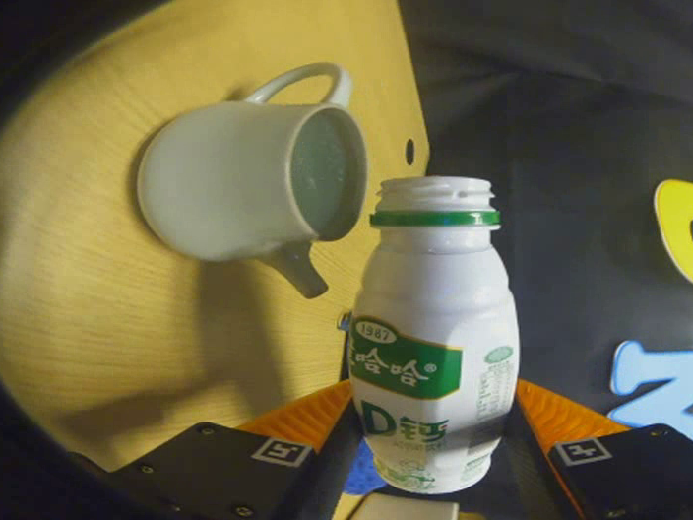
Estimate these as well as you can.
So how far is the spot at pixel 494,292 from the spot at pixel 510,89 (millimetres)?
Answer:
662 mm
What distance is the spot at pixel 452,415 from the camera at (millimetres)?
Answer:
80 mm
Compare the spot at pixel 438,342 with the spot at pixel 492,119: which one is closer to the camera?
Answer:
the spot at pixel 438,342
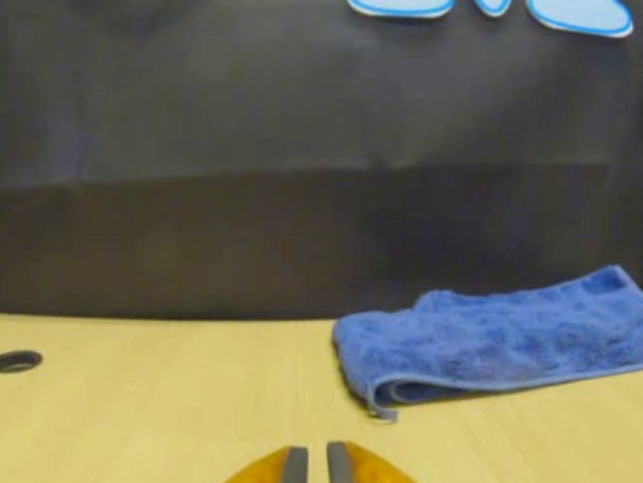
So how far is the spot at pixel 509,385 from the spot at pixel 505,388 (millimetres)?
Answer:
5 mm
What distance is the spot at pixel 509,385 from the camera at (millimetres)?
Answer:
371 mm
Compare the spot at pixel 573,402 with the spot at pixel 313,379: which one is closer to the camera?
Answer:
the spot at pixel 573,402
